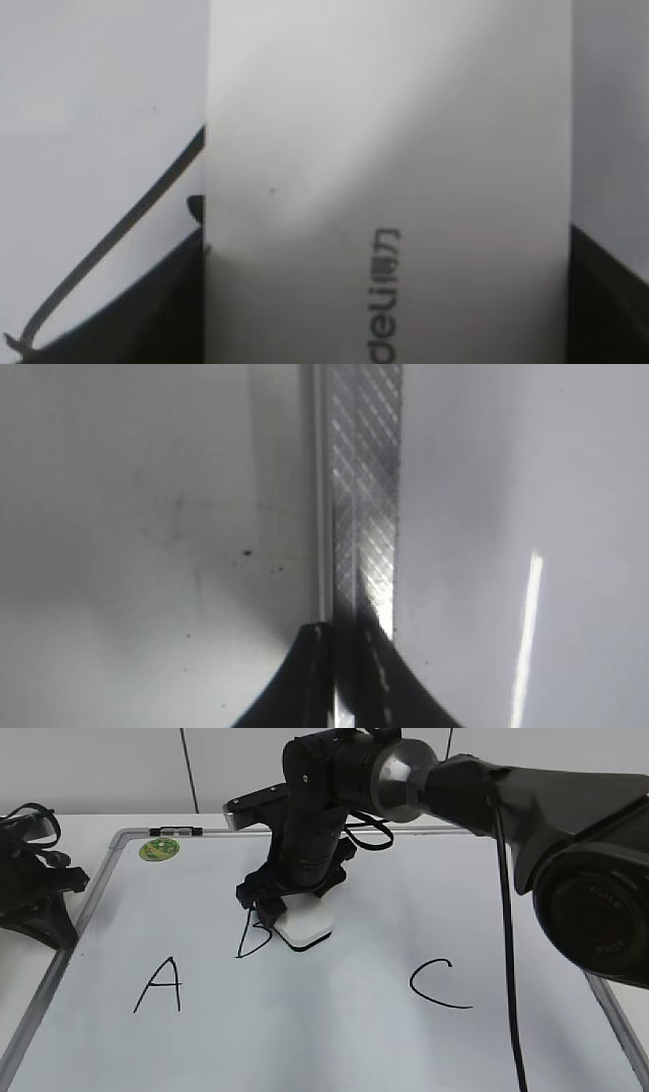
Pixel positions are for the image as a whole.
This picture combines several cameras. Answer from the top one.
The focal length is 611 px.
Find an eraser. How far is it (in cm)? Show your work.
Position in the image: (386, 170)
Edge pixels: (205, 180), (569, 180)
Span in pixels = 569 - 205 = 364 px
Physical span ≈ 6.1 cm
Distance from the camera = focal length * physical span / span in pixels = 611 * 6.1 / 364 = 10.2 cm
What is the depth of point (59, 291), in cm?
14.2
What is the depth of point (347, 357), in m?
0.101
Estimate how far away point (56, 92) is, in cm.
14.0
